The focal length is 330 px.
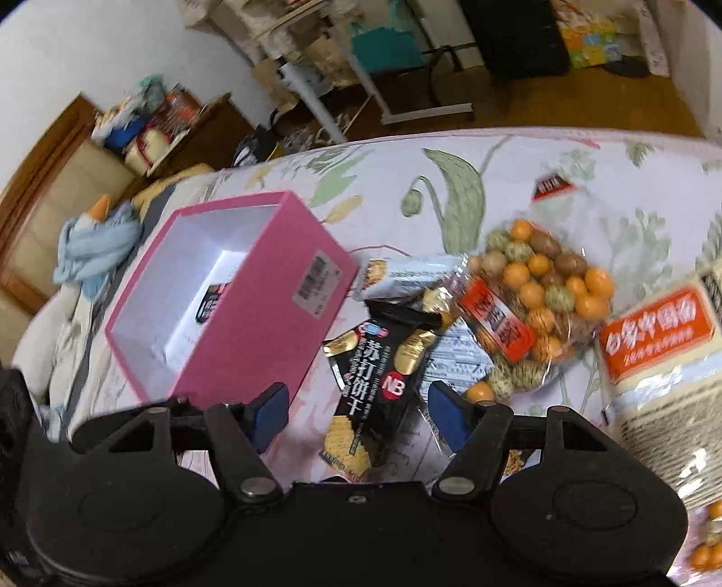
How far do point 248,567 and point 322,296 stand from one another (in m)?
0.258

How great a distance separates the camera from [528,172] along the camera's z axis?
0.874ft

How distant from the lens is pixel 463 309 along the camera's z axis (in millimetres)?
200

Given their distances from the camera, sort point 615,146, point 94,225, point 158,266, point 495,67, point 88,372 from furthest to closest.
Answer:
point 495,67
point 94,225
point 88,372
point 158,266
point 615,146

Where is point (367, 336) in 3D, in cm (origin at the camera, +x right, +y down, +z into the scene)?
(0.7, 1.5, 22.8)

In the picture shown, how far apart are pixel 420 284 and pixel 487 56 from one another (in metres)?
1.345

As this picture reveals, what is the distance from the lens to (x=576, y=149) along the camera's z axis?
0.250 meters

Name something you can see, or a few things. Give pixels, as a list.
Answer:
- orange label (659, 333)

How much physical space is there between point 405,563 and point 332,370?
0.244 meters

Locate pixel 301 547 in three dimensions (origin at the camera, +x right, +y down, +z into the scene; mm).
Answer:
(-9, 36, 43)

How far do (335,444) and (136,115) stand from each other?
1.458m

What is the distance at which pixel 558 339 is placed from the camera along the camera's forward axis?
15.6 cm

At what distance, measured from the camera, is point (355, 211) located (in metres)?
0.365

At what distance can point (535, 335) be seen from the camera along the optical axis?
162 mm

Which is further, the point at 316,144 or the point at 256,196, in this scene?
the point at 316,144

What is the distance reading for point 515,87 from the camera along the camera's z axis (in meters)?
1.005

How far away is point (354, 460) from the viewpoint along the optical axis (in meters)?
0.207

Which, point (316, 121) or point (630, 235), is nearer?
point (630, 235)
